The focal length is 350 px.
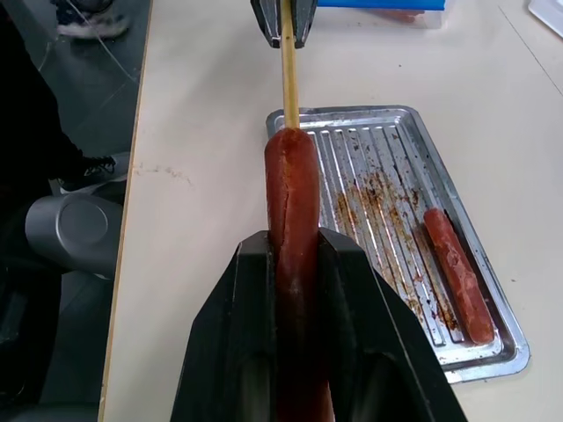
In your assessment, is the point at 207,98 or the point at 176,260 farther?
the point at 207,98

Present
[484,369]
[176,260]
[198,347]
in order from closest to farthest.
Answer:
[198,347], [484,369], [176,260]

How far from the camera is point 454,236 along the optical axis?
0.768 feet

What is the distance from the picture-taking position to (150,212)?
26.4cm

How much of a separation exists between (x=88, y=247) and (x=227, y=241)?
235mm

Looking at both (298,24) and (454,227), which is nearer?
(298,24)

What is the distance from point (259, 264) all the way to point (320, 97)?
272 mm

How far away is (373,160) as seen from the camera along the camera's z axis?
0.279 metres

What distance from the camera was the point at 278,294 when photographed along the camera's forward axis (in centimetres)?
8.0

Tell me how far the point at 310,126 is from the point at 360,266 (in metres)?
0.237

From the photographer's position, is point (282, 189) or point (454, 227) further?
point (454, 227)

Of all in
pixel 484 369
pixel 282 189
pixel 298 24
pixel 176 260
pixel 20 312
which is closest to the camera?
pixel 282 189

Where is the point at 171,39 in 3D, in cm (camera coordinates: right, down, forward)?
(-11.1, -18.4, 36.7)

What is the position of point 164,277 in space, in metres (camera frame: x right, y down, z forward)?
(-0.077, 0.046, 0.238)

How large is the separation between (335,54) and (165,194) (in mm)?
219

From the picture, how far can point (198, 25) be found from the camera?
0.376 m

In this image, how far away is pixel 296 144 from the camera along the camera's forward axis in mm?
94

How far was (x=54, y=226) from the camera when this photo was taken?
0.374 metres

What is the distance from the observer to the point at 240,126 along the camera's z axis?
0.303 metres

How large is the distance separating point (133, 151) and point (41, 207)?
178 mm

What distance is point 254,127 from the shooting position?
0.991ft

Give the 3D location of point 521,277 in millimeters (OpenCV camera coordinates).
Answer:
(166, 45, 232)

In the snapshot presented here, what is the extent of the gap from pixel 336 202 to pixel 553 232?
0.511 feet
